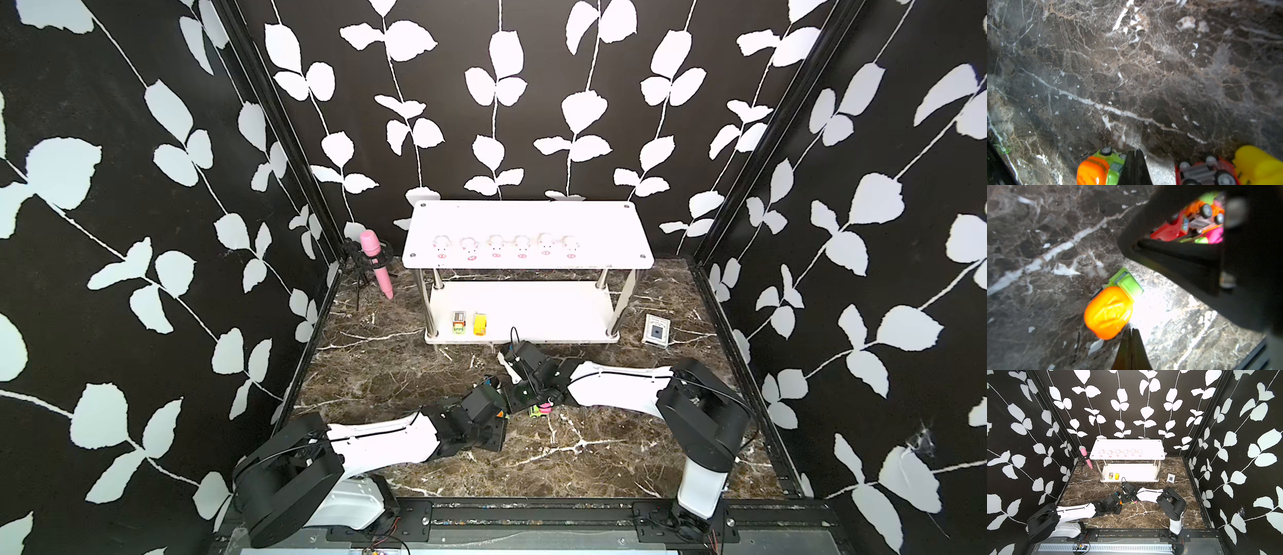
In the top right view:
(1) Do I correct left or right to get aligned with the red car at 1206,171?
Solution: Right
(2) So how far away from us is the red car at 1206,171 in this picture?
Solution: Approx. 80 millimetres
